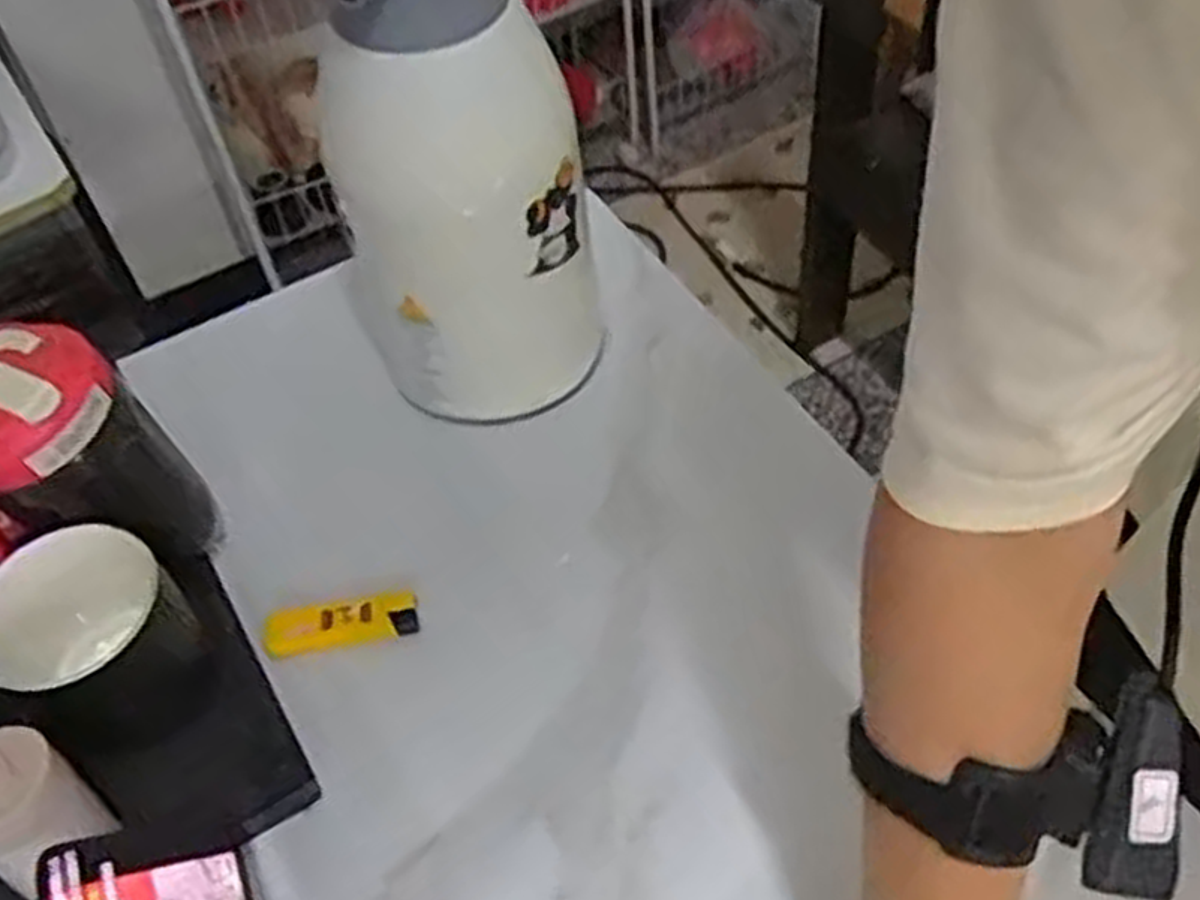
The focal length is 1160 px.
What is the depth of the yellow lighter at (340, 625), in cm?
63.4
